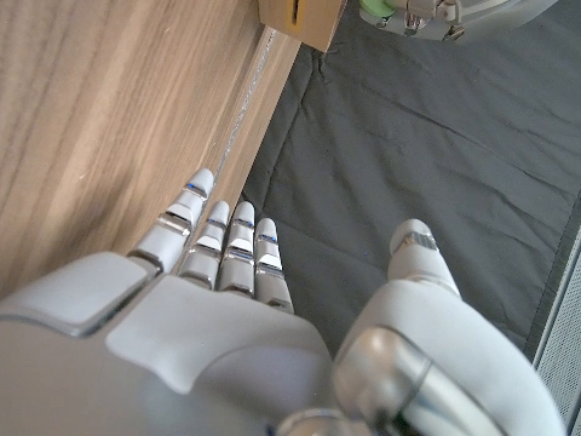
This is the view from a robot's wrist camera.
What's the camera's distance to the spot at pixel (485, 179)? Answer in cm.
71.2 centimeters.
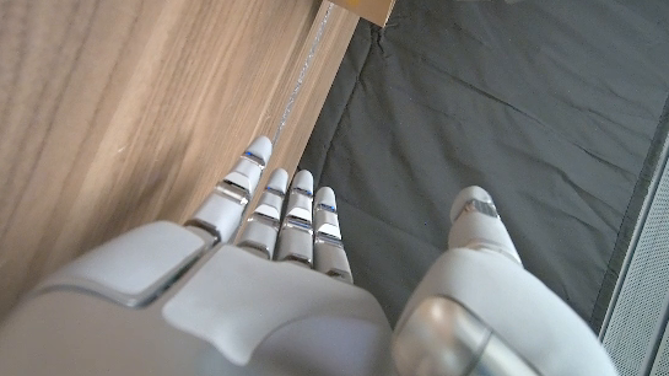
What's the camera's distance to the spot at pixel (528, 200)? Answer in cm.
66.6 centimeters.
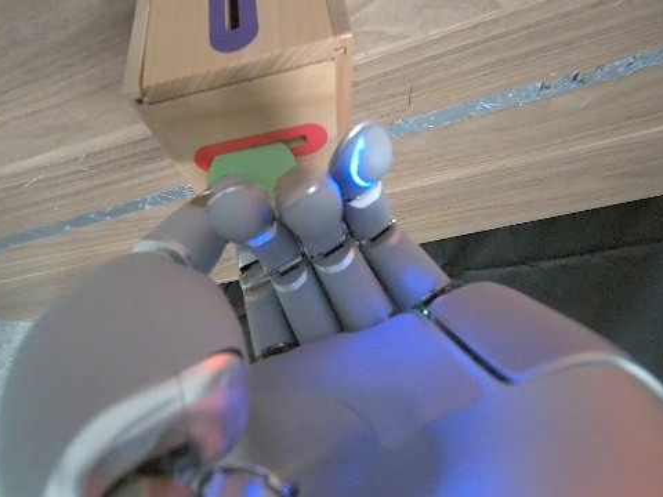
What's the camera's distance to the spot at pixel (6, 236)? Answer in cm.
27.0 centimeters.
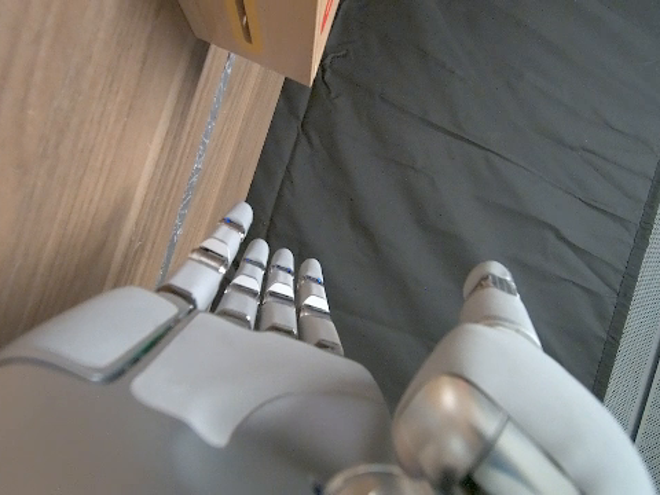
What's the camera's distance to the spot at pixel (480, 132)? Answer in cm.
61.8 centimeters.
